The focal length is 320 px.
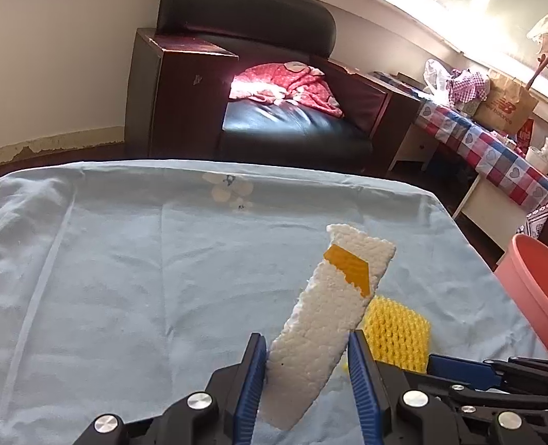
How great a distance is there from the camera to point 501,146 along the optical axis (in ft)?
3.989

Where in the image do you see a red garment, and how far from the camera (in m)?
(285, 85), 1.144 m

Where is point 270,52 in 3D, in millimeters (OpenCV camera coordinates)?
(-32, -704, 1182)

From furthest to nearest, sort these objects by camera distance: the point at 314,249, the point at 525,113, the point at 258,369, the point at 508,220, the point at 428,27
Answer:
1. the point at 428,27
2. the point at 525,113
3. the point at 508,220
4. the point at 314,249
5. the point at 258,369

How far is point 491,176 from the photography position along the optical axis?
1.285m

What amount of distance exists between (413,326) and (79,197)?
11.89 inches

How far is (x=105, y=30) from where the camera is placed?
98.0 cm

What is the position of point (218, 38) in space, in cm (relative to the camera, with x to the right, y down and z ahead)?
(-22.8, -70.8, 106.2)

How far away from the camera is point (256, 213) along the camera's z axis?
30.1cm

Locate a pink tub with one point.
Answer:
(543, 294)

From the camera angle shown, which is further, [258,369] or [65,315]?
[65,315]

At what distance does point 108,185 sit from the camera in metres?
0.264

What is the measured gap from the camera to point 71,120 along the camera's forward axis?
1163mm

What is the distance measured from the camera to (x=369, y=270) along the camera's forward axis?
133 millimetres

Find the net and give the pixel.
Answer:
[396,332]

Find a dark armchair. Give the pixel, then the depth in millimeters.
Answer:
(260, 67), 1148 millimeters

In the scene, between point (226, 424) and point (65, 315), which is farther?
point (65, 315)

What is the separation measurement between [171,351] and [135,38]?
1303 millimetres

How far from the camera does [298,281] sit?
0.802 ft

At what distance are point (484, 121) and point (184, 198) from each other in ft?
6.314

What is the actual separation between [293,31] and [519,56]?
1.664 metres
